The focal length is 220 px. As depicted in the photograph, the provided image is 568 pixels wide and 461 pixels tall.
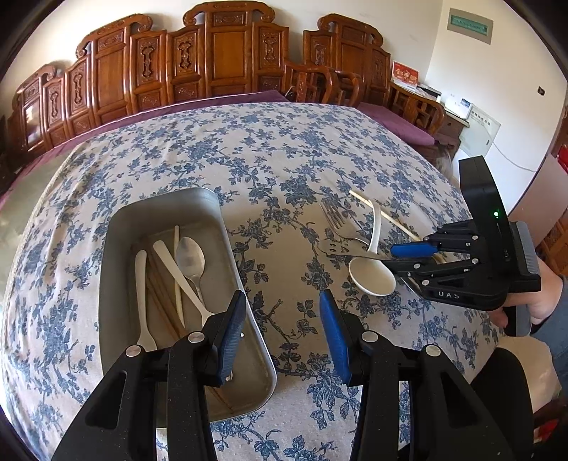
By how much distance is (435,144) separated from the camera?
98.6 cm

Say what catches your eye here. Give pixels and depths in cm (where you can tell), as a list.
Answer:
- purple cushion (394, 121): 98.2 cm
- metal tray (256, 340)
- table (284, 149): 38.2 cm
- metal spoon (191, 261): 20.7 cm

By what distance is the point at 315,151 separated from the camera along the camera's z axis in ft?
1.28

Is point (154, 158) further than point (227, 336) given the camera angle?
Yes

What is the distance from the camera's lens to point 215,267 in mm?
216

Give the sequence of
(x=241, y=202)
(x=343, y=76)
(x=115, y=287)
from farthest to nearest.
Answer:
(x=343, y=76) > (x=241, y=202) > (x=115, y=287)

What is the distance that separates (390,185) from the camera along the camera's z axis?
0.35 m

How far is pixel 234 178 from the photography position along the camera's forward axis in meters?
0.31

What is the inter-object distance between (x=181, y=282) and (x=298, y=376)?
0.14m

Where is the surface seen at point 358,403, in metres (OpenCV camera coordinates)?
(0.065, 0.142, 0.144)

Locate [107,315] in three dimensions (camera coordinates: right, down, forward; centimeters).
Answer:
(-14.2, 6.0, 12.6)

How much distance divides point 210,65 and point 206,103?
0.899 feet

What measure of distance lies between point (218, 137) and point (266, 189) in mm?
205

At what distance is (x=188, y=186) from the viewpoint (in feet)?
0.97

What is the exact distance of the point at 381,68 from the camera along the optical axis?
43.38 inches

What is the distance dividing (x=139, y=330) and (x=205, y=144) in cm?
35.1

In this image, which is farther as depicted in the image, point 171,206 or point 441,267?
point 171,206

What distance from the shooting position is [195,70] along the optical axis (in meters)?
0.85
